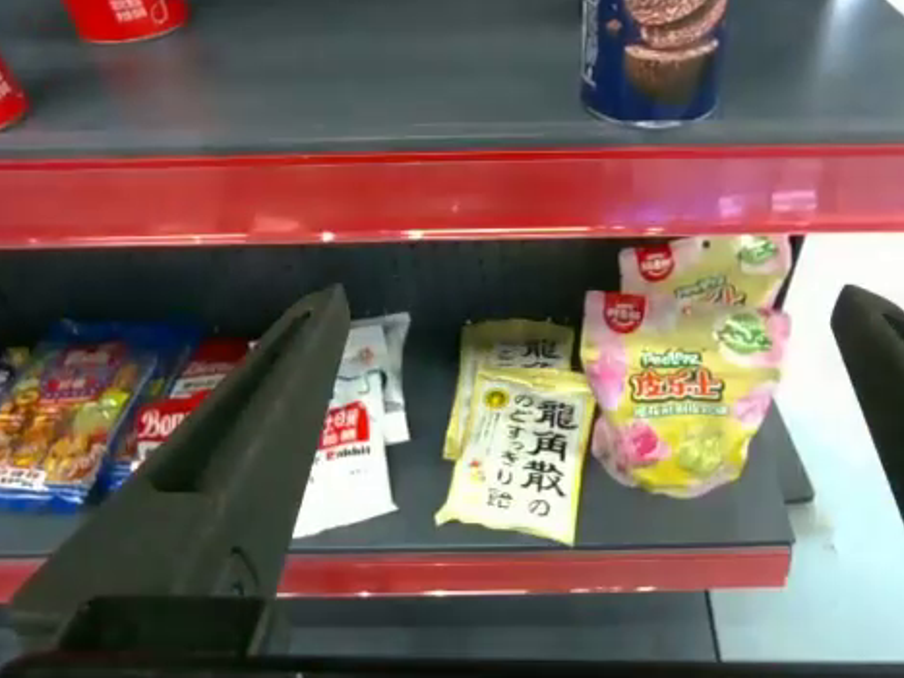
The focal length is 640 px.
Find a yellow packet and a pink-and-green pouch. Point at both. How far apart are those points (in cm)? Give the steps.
Yellow packet: at (527, 438), depth ≈ 64.9 cm
Pink-and-green pouch: at (688, 369), depth ≈ 54.7 cm
Difference in the image plane ≈ 16.0 cm
Depth difference = 64.9 - 54.7 = 10.2 cm
Distance = √(difference in the image plane² + depth difference²) = √(16.0² + 10.2²) = 19.0 cm
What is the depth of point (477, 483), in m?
0.617
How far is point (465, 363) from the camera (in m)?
0.731
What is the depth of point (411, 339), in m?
0.788
